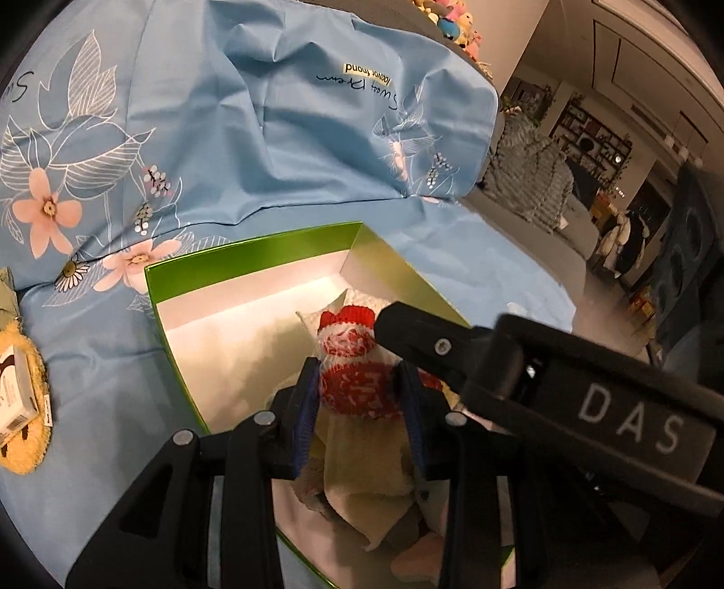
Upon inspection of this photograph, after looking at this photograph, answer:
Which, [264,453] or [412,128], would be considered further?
[412,128]

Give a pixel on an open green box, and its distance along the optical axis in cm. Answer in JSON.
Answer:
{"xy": [254, 258], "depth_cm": 20.4}

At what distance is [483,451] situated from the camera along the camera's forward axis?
60 millimetres

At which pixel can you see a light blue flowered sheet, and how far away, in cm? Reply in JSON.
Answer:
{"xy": [226, 113], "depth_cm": 25.4}

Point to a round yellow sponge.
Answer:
[35,447]

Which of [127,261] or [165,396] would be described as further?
[127,261]

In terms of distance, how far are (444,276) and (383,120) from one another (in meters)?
0.271

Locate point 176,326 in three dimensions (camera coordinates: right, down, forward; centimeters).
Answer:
(-15.1, 2.4, 18.7)

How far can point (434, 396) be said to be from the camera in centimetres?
8.9

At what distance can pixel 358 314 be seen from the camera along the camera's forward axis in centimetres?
12.9

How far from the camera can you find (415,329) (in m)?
0.088

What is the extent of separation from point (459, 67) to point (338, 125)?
0.291 m

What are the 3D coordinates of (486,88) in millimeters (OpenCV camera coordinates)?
(242, -408, 392)

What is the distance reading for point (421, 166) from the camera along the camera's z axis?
1.786 feet

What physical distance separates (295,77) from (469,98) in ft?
1.105

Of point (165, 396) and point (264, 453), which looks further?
point (165, 396)

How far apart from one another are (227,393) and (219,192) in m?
0.267

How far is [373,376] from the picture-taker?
0.112 m

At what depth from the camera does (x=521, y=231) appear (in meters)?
0.811

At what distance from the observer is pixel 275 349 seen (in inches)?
8.59
